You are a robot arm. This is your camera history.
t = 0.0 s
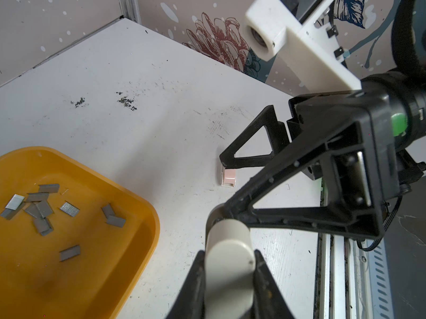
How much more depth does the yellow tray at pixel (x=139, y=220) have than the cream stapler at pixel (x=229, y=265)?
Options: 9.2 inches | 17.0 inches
9.2 inches

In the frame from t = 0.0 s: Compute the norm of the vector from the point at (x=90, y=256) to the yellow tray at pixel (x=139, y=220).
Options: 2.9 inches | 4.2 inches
2.9 inches

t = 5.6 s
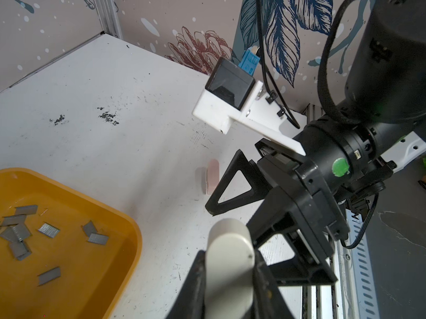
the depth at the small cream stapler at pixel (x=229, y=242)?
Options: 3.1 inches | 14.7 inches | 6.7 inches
3.1 inches

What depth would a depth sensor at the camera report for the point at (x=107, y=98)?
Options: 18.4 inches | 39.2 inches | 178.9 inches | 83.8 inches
18.4 inches

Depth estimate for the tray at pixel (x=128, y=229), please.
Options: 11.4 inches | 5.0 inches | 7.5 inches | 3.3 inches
11.4 inches

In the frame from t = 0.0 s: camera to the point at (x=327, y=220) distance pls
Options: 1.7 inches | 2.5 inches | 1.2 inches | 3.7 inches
3.7 inches

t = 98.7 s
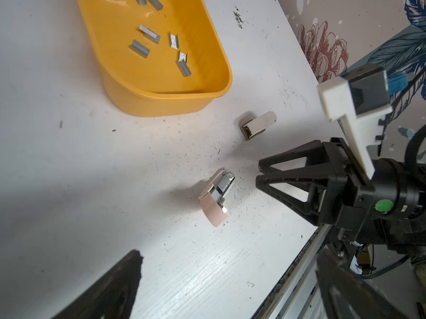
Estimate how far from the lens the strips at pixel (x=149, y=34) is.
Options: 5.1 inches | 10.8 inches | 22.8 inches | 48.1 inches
10.8 inches

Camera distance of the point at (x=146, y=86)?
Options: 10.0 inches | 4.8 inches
10.0 inches

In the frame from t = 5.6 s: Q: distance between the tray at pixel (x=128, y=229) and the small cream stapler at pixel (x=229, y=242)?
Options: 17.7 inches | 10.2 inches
10.2 inches

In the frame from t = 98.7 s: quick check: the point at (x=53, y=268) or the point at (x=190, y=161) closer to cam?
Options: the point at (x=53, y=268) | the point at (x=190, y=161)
the point at (x=53, y=268)

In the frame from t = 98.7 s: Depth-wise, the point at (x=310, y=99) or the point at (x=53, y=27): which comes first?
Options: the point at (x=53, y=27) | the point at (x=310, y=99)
the point at (x=53, y=27)

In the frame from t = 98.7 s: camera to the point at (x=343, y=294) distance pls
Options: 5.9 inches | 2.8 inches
2.8 inches

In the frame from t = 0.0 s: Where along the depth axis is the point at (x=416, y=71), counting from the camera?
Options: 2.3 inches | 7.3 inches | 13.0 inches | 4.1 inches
4.1 inches

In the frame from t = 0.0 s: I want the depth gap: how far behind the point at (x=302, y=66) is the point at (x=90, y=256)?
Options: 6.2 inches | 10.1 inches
6.2 inches

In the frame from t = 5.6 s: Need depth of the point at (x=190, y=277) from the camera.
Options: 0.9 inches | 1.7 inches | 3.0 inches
3.0 inches

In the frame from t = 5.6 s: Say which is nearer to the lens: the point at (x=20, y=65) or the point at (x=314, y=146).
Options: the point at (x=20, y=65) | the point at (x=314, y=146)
the point at (x=314, y=146)

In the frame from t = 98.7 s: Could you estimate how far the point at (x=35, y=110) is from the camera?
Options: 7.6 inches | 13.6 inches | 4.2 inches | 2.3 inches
7.6 inches

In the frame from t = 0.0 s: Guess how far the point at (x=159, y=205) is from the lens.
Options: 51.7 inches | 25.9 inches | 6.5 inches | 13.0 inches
13.0 inches

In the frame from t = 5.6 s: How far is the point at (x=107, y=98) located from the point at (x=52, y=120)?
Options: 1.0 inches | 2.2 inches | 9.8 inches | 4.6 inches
4.6 inches

